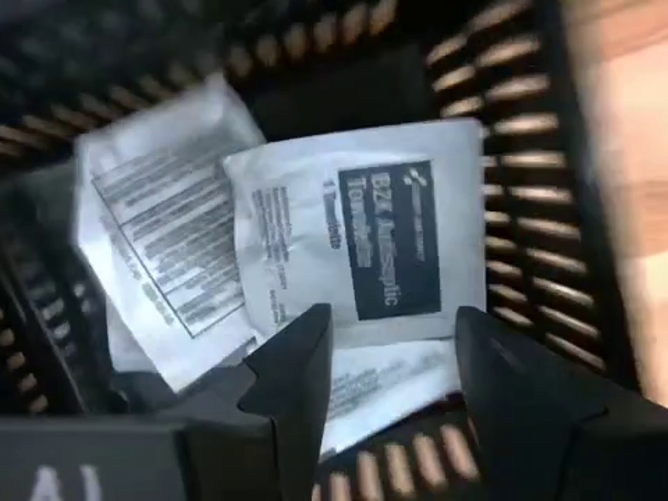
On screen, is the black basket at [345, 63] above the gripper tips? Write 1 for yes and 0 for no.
1

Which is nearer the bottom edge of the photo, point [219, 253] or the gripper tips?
the gripper tips

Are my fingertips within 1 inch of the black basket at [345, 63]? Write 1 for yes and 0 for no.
0

